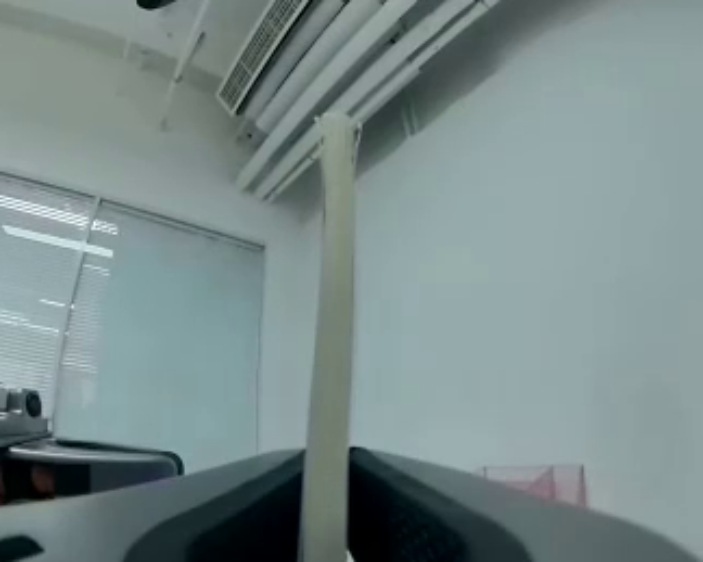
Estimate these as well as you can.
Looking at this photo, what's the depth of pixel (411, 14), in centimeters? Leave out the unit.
118.8
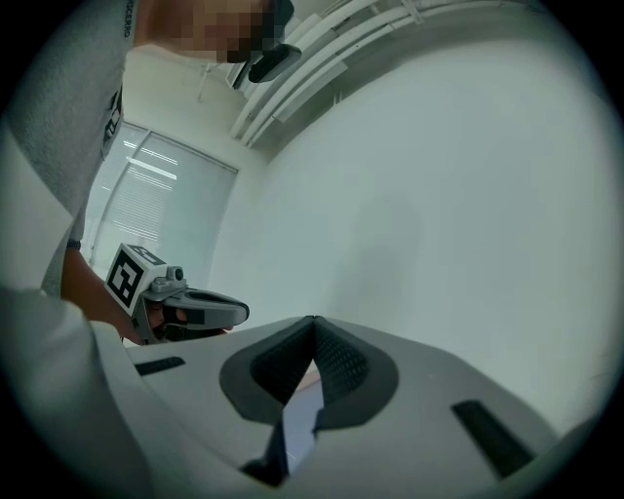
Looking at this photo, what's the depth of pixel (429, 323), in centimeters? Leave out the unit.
28.8
